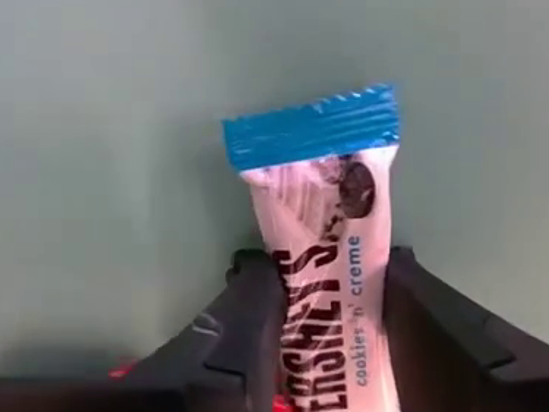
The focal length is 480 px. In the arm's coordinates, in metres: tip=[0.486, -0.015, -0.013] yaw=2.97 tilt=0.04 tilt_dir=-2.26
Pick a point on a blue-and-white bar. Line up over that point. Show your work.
Blue-and-white bar: at (327, 289)
Where the gripper would land: (339, 281)
Offset right in the picture ~ -0.004 m
Offset up in the picture ~ 0.005 m
Picture right, in the arm's axes = (cos(yaw), sin(yaw)) = (cos(2.97), sin(2.97)) = (-0.985, 0.171)
Picture up, in the arm's axes = (-sin(yaw), cos(yaw)) = (-0.171, -0.985)
Move = offset right * picture right + offset up * picture up = -0.004 * (-0.985, 0.171) + 0.005 * (-0.171, -0.985) = (0.003, -0.006) m
Target = tip + move = (0.486, -0.015) + (0.003, -0.006) = (0.489, -0.021) m
Distance to move = sqrt(0.003**2 + (-0.006)**2) = 0.007 m
Lined up already (within 0.02 m)? 0.007 < 0.02, so yes
